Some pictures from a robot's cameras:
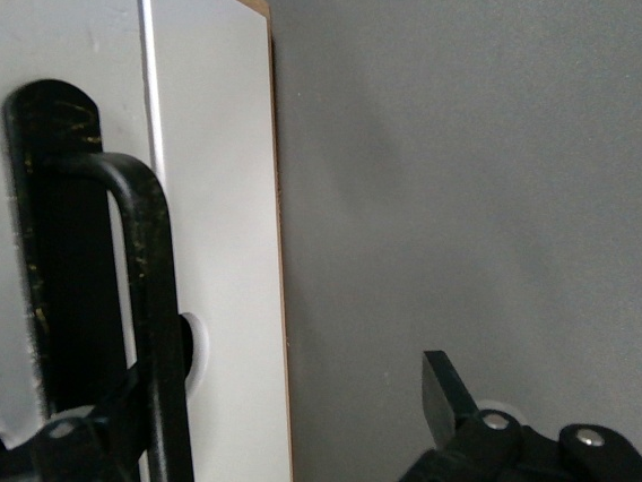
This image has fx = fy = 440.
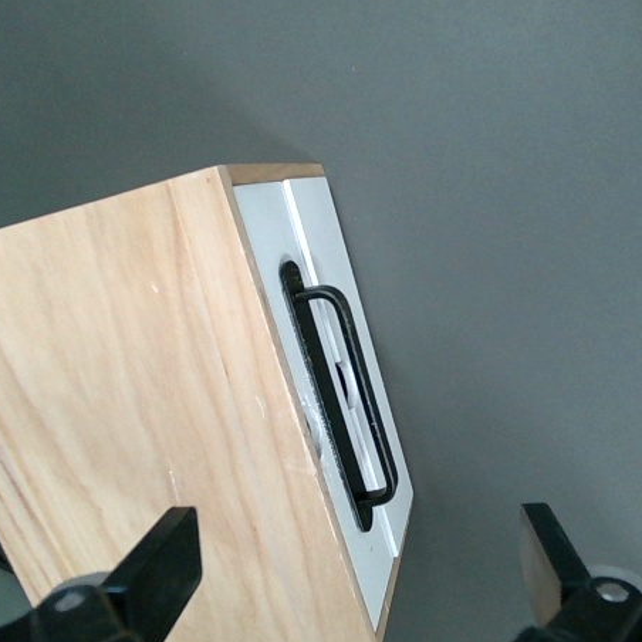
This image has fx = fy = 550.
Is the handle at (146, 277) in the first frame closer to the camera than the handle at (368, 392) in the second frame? Yep.
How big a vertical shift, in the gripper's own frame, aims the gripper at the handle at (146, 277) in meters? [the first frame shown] Up by 0.049 meters.
